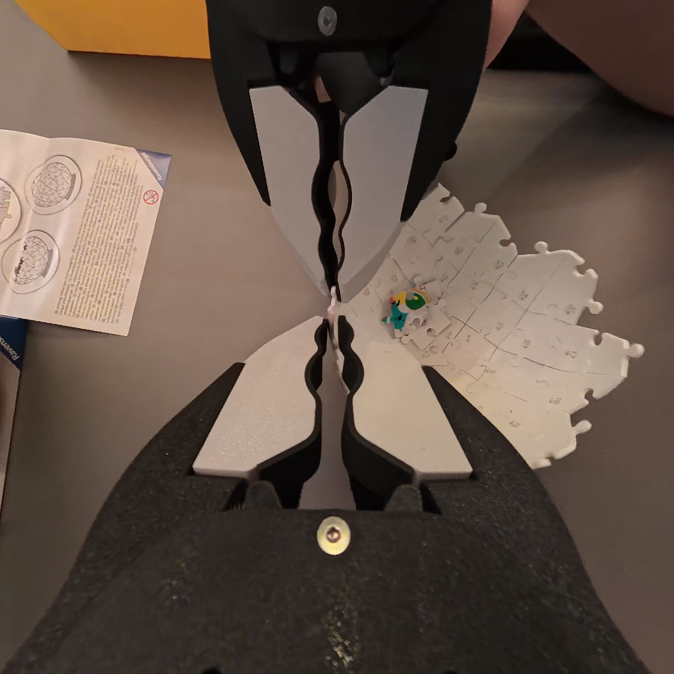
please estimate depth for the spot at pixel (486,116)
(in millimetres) Approximately 219 mm.
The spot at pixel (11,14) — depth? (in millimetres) Estimated at 247 mm.
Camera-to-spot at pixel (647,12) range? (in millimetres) Depth: 157 mm.
